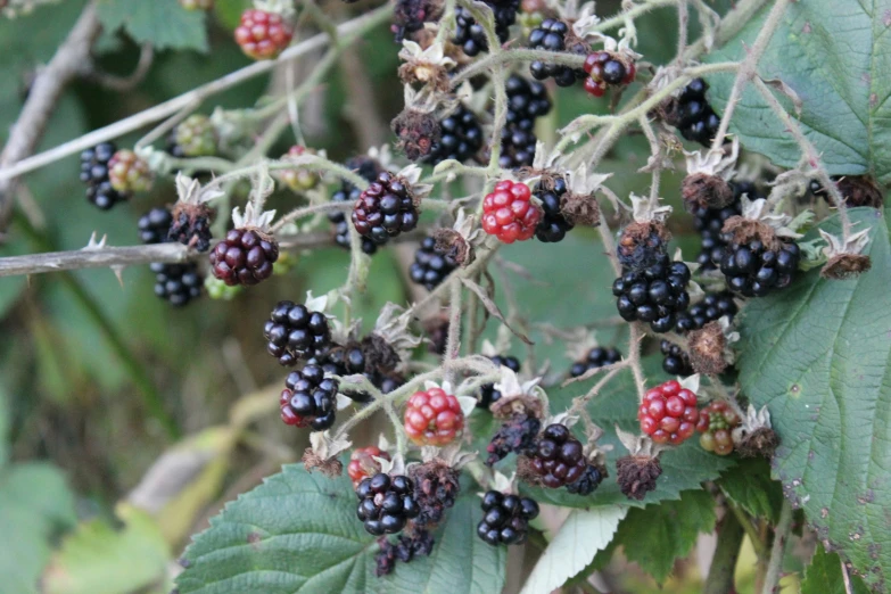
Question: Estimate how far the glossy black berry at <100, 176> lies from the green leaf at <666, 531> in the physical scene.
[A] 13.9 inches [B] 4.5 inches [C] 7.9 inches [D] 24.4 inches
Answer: [C] 7.9 inches

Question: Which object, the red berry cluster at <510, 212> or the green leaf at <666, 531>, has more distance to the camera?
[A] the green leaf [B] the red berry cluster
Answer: [A] the green leaf

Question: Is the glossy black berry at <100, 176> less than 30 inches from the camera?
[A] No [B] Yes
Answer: [B] Yes

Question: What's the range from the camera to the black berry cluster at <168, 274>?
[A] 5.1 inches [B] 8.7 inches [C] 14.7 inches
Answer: [C] 14.7 inches

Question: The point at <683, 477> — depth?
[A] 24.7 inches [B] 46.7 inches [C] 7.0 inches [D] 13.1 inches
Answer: [D] 13.1 inches

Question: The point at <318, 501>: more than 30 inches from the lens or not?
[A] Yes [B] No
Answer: [B] No

